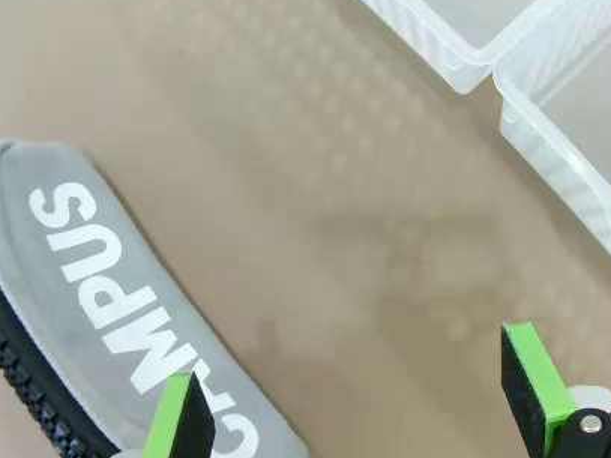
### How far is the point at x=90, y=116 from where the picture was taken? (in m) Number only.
0.279

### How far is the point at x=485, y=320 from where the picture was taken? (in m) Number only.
0.233

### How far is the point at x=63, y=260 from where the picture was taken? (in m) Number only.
0.219

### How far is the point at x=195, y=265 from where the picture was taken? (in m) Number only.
0.261

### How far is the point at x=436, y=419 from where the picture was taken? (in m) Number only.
0.234

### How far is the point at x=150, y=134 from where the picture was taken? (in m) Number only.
0.270

